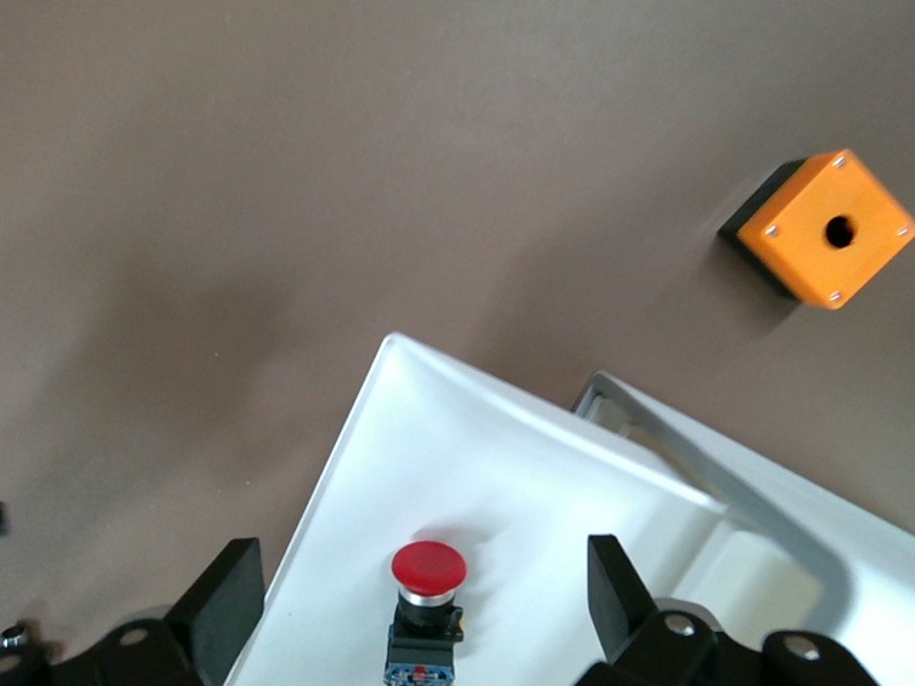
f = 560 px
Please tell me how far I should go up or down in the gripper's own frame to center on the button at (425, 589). 2.8 inches down
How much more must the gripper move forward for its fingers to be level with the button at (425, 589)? ~3.9 inches
